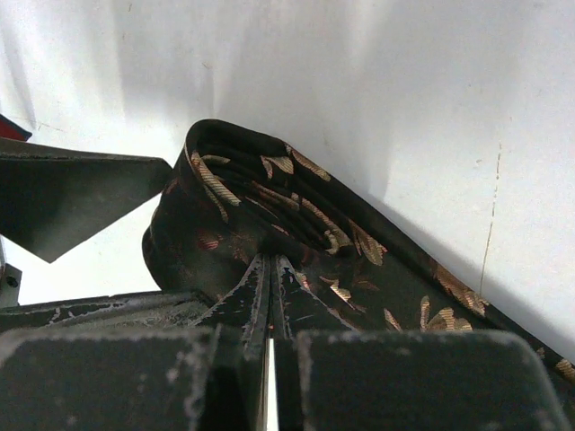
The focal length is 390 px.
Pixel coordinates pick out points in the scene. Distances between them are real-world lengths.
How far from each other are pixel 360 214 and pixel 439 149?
0.04m

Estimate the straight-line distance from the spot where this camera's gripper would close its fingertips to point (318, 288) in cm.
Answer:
3.0

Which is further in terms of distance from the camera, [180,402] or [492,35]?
[492,35]

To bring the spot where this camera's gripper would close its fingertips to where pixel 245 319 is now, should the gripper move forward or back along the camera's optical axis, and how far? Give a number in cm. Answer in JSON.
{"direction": "back", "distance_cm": 6.4}

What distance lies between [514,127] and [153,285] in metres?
0.22

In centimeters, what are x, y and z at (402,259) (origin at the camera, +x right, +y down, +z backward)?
(4.6, 1.8, -15.8)

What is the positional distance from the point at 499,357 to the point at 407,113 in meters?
0.13

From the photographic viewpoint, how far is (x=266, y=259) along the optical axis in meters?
0.14

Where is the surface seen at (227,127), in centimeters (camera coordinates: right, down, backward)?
(-2.5, -3.7, -15.9)

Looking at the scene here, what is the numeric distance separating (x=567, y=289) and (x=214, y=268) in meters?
0.13

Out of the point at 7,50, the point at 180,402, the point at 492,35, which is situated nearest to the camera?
the point at 180,402

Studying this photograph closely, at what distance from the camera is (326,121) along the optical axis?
6.46 inches

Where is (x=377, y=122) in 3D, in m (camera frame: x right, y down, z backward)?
(0.035, -0.037, -0.154)

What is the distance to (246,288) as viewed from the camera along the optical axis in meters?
0.10

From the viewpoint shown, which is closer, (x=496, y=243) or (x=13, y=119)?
(x=496, y=243)

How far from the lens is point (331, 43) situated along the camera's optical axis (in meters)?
0.15

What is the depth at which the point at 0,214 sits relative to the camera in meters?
0.16

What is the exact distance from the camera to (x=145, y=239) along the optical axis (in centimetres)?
15.5

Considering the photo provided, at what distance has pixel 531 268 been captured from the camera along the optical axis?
0.14 meters

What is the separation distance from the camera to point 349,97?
0.16m

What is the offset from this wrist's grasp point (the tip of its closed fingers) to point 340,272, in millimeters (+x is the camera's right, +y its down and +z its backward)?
(29, 6, -13)

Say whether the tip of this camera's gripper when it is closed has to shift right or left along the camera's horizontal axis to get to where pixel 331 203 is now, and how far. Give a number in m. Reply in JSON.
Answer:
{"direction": "right", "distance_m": 0.025}

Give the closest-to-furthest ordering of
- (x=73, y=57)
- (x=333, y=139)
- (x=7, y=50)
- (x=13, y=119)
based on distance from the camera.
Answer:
(x=333, y=139) < (x=73, y=57) < (x=7, y=50) < (x=13, y=119)

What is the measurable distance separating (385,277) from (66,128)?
228 millimetres

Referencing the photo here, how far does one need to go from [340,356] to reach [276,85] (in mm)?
155

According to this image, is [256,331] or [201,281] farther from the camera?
[201,281]

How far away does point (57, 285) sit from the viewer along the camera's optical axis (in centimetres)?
32.4
